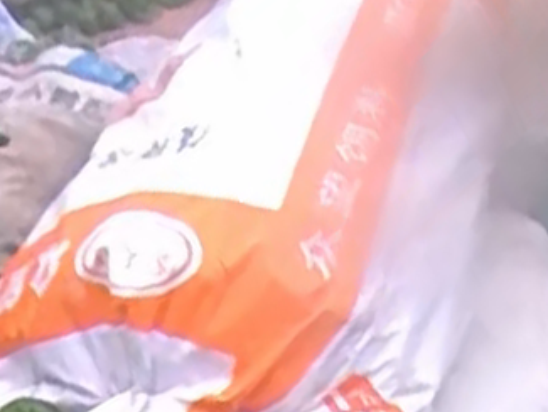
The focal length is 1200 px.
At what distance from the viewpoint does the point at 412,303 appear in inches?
41.72

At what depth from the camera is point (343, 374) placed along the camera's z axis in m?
1.011

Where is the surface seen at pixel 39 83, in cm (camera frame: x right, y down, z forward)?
(-28.6, -14.9, 144.5)

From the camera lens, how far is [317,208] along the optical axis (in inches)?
42.45

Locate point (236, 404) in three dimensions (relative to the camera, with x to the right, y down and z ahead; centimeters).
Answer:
(-3.2, 16.8, 102.4)

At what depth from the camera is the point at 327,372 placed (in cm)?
100.9

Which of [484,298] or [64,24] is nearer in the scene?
[484,298]

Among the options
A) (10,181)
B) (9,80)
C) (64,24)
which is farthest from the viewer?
(64,24)

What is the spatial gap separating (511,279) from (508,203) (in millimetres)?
151

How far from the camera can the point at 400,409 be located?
1.039 meters

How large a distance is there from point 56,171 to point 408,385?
52.9 centimetres

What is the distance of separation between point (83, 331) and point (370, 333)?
25.4cm

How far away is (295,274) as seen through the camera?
102.4 centimetres

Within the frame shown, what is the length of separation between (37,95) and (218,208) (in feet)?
1.440

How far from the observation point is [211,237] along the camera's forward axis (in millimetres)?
1056

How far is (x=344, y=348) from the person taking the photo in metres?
1.003

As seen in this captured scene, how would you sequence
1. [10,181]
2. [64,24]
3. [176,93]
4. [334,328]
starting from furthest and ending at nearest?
[64,24] → [10,181] → [176,93] → [334,328]

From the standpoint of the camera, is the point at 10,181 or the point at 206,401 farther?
the point at 10,181

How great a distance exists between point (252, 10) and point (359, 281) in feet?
1.196

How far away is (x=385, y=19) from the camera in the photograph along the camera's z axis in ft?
4.356

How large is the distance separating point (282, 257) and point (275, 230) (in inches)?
1.20

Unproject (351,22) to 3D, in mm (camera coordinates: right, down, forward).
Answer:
(85, -201, 1324)

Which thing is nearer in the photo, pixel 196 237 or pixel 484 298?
pixel 196 237
